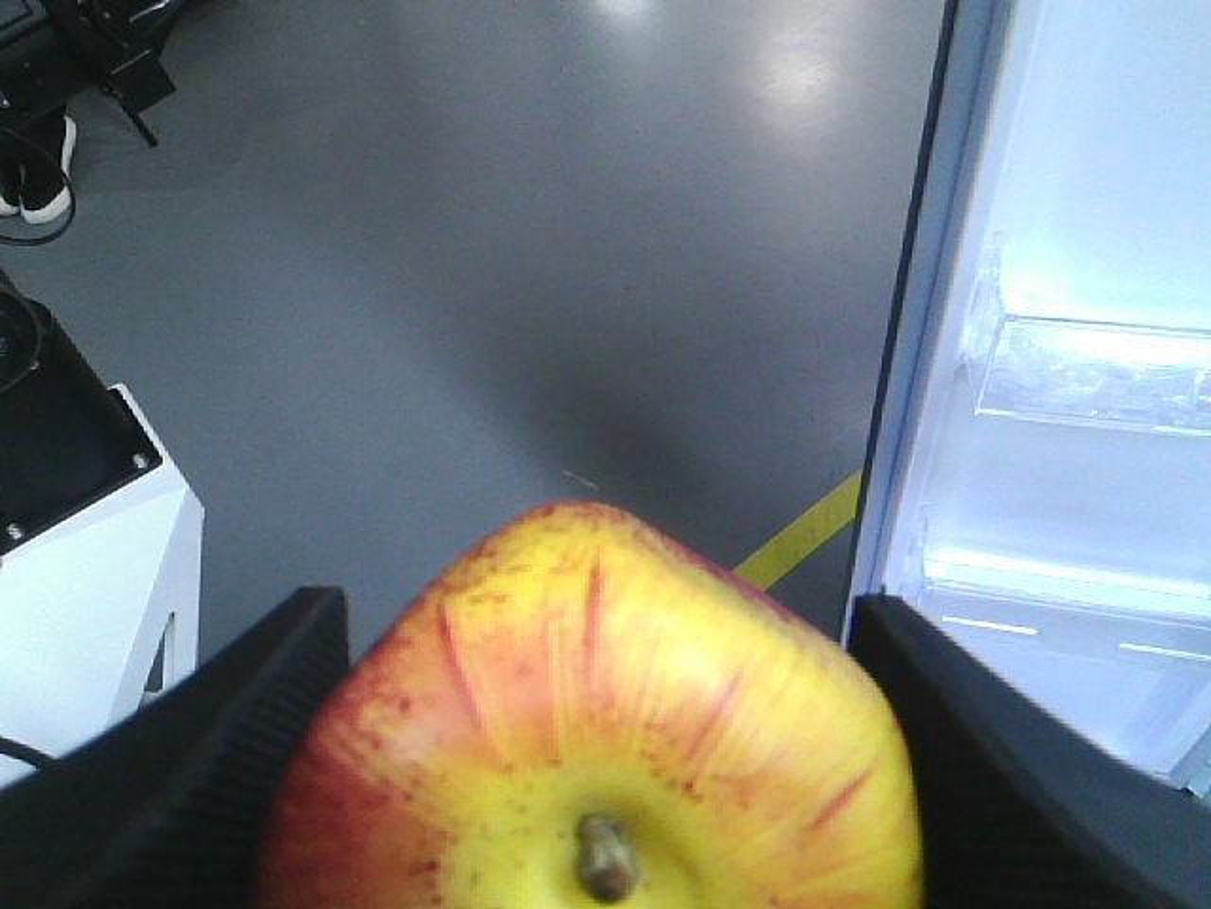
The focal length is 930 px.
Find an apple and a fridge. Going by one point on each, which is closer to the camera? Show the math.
Apple: pixel (591, 720), depth ~ 8.5 cm
Fridge: pixel (1035, 506), depth ~ 74.4 cm
Compare the depths: 8.5 < 74.4
Closer: apple
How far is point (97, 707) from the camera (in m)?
0.474
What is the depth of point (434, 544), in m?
1.419
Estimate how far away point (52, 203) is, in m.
2.152
